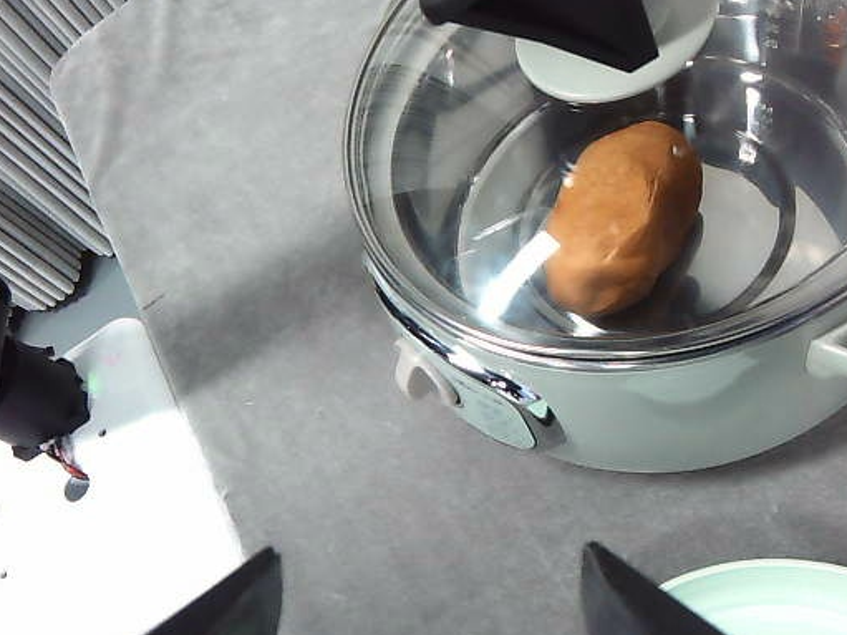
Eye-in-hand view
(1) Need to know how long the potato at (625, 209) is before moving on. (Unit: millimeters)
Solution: About 88 mm.
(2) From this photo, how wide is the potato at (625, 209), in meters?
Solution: Around 0.061 m, I'd say.
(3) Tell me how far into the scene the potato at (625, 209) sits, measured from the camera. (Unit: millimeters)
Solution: Looks like 314 mm.
